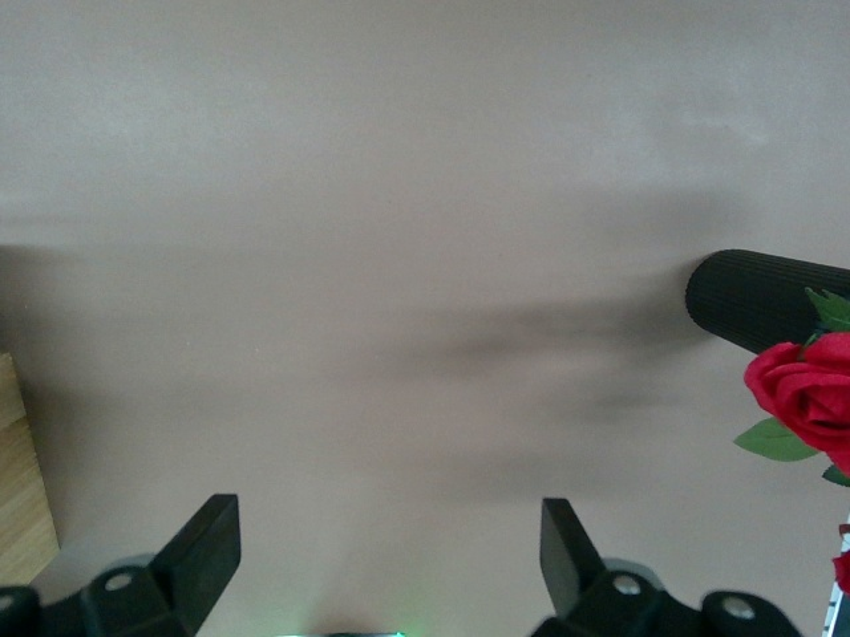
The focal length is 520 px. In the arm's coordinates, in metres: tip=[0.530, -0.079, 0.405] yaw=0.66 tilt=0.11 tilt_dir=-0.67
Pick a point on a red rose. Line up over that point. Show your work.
Red rose: at (810, 393)
Spot straight below the gripper: (404, 293)
Offset right in the picture ≈ 0.185 m
Offset up in the picture ≈ 0.011 m (measured in the arm's xy plane; from this camera angle, the point appears below the landing spot)
Picture right, in the arm's axes = (cos(yaw), sin(yaw)) = (cos(0.66), sin(0.66)) = (0.790, 0.613)
Picture up, in the arm's axes = (-sin(yaw), cos(yaw)) = (-0.613, 0.790)
Move = offset right · picture right + offset up · picture up = 0.185 · (0.790, 0.613) + 0.011 · (-0.613, 0.790) = (0.139, 0.122) m
Target = tip + move = (0.530, -0.079) + (0.139, 0.122) = (0.669, 0.043) m
Length of the move = √(0.139² + 0.122²) = 0.185 m
Lined up before the move (within 0.02 m)? 0.185 ≥ 0.02, so no
